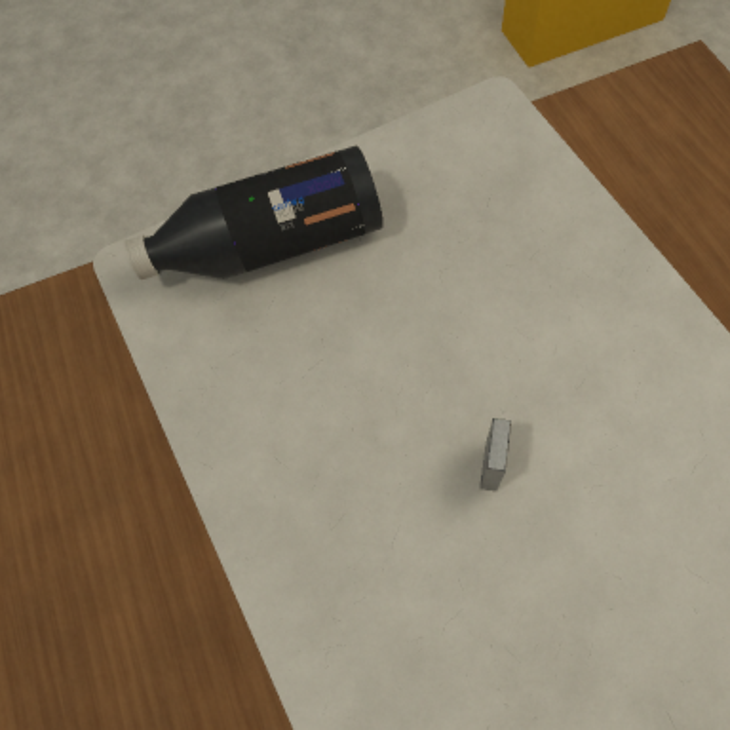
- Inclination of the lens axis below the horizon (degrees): 66
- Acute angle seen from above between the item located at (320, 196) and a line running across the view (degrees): 19
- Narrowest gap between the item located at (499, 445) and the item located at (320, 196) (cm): 18.0
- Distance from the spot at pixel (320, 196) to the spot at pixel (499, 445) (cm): 21.8
